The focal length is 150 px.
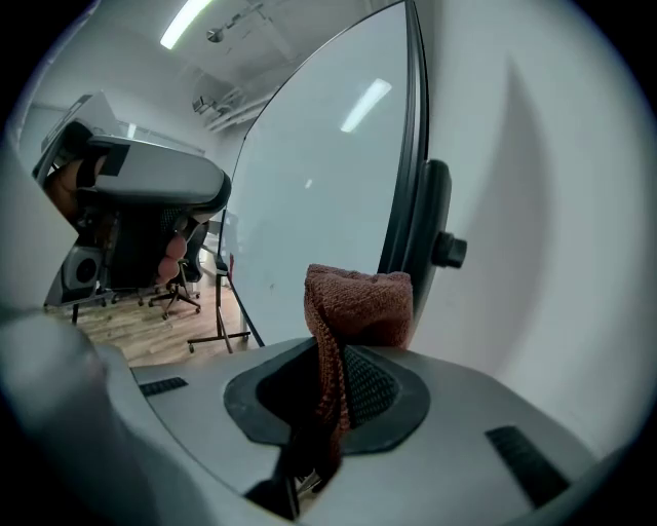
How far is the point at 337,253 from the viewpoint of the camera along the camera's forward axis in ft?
0.545

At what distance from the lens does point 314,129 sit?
0.723 ft

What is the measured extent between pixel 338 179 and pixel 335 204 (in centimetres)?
3.2

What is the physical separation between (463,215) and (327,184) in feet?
1.596

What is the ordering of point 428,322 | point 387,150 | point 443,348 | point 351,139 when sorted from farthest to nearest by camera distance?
point 428,322, point 443,348, point 351,139, point 387,150

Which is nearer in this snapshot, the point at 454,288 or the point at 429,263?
the point at 429,263

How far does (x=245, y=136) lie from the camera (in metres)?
0.839

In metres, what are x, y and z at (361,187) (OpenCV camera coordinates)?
(0.032, -0.075, 0.145)

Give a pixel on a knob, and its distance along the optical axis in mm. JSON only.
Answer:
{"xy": [441, 250], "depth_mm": 85}

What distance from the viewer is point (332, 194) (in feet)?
0.580

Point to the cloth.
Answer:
(354,309)

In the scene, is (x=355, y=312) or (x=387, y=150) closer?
(x=355, y=312)

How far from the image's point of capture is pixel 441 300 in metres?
0.423

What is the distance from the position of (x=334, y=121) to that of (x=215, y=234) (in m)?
2.982

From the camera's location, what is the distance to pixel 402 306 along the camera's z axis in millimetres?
98

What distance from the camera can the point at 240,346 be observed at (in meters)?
1.193

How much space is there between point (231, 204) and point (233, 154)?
258.7 centimetres

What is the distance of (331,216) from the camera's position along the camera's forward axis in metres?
0.176

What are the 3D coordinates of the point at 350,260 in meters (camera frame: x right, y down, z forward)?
(0.020, -0.002, 0.152)
